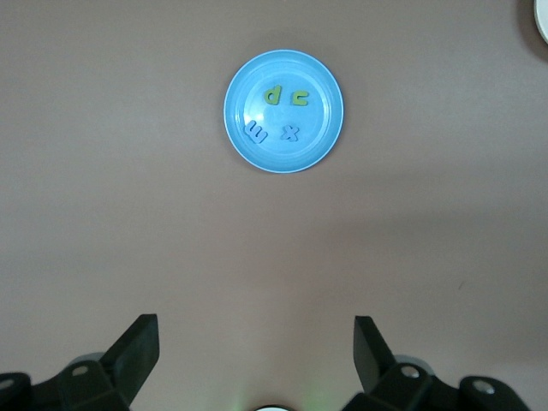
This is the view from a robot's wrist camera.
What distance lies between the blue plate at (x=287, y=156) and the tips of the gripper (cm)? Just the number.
44.6
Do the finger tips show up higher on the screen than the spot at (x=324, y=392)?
yes
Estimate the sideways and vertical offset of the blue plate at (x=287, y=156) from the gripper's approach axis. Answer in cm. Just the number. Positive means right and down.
2.8, -11.8
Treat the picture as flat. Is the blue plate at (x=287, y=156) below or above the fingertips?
above
